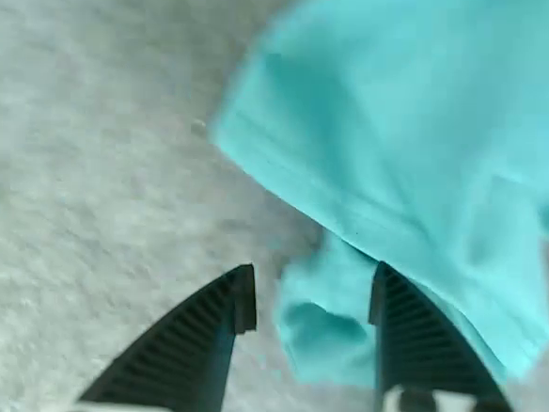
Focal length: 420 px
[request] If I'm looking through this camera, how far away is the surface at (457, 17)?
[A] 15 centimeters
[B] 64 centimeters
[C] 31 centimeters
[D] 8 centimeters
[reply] A
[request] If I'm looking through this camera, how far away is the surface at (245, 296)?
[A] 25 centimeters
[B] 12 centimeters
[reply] B
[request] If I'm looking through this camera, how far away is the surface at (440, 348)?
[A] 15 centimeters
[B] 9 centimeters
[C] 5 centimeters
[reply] B
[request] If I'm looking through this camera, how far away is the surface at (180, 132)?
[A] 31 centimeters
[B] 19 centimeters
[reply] B
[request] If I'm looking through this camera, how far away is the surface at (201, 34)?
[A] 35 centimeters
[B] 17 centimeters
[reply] B
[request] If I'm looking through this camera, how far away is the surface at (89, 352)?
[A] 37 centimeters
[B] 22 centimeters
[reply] B
